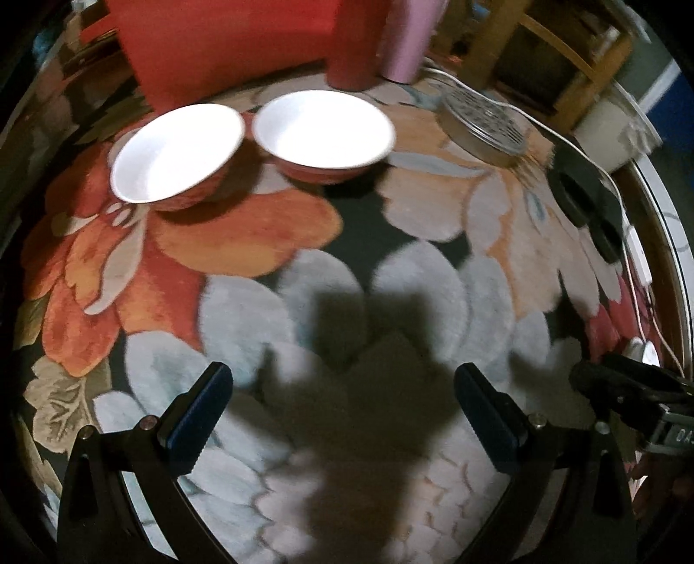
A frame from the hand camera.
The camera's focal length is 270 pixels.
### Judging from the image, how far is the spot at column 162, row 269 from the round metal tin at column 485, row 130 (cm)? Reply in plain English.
It comes to 35.6 cm.

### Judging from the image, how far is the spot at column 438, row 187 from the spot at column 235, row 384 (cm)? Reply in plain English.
It comes to 24.7 cm.

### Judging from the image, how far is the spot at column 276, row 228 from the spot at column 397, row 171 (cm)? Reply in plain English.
It comes to 12.9 cm.

